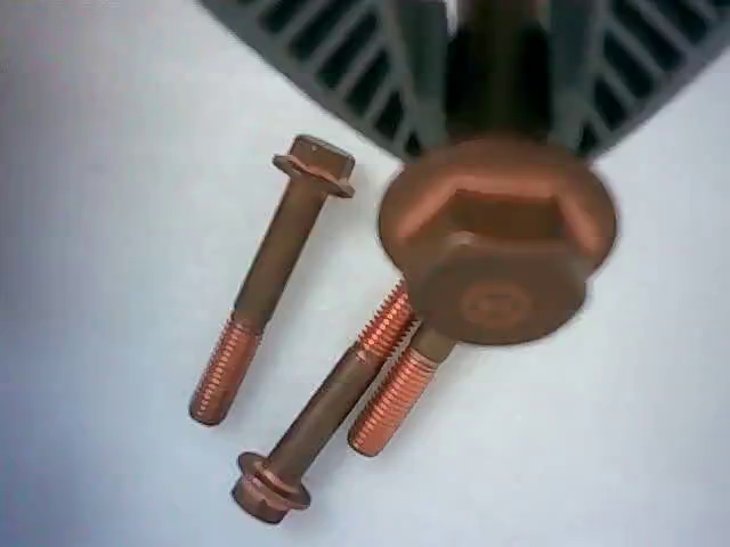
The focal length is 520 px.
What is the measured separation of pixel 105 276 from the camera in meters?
0.25

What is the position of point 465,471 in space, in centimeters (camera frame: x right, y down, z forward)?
(5.9, 10.6, 27.1)

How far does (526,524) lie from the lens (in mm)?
274

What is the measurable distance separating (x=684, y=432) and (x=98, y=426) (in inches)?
11.99

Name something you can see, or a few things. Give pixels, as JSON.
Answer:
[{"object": "bolt", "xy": [496, 239]}]

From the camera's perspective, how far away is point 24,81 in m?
0.25

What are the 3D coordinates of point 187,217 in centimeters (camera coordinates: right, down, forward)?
(-8.1, -2.5, 25.6)

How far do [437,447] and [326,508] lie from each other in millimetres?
64

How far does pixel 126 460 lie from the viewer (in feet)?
0.83

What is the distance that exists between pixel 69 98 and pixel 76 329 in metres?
0.11

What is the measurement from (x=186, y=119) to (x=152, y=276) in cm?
7.9

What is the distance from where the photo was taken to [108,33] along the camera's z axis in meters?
0.25

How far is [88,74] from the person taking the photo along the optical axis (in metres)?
0.25

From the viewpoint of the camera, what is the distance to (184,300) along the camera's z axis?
257 millimetres

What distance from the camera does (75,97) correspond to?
249 mm
